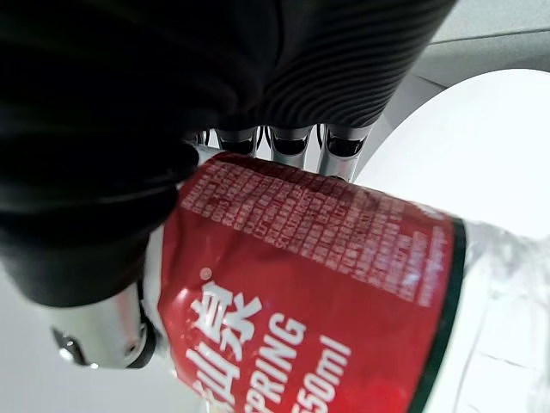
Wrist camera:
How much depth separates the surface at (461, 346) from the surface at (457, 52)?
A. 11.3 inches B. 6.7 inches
A.
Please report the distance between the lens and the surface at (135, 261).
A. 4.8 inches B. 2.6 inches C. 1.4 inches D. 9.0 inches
B.
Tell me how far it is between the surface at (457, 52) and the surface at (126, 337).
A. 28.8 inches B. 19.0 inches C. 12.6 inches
B.
